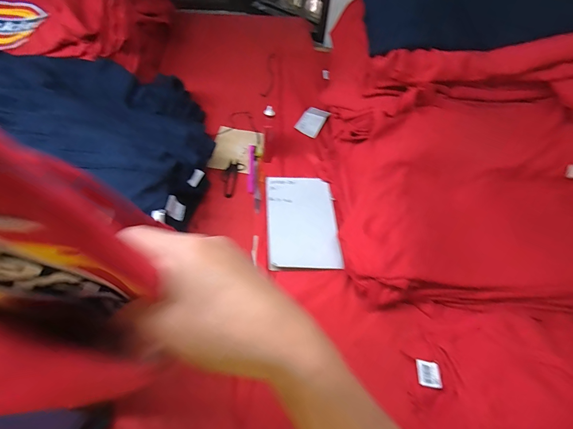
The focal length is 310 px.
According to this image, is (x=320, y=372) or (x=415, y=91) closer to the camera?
(x=320, y=372)

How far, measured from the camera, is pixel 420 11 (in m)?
0.513

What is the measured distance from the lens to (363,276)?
1.519 feet

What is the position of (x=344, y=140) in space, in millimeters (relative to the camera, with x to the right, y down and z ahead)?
(117, -150, 621)

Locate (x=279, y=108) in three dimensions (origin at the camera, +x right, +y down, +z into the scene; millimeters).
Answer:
(-18, -263, 763)

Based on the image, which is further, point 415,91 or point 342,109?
point 342,109

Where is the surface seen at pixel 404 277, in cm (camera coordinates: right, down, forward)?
(17.3, 9.2, 45.2)

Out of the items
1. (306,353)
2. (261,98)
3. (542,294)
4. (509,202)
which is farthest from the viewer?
(261,98)

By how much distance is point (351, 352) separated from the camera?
18.22 inches

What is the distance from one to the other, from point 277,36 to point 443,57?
571mm

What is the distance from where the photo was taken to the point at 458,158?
0.571m

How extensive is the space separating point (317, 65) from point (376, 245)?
63.5 cm

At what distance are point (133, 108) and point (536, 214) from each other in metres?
0.748

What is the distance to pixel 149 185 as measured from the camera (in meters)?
0.438

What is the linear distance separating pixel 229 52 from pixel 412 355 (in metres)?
0.847

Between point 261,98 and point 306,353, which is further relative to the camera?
point 261,98

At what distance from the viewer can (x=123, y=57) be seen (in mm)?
674

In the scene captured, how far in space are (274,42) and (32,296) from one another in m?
0.939

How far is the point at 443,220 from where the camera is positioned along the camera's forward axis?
53.4 centimetres

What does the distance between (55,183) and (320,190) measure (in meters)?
0.468

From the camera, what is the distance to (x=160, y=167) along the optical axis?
45.6 centimetres

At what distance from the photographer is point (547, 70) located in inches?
20.49

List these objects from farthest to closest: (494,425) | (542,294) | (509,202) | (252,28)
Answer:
1. (252,28)
2. (509,202)
3. (542,294)
4. (494,425)
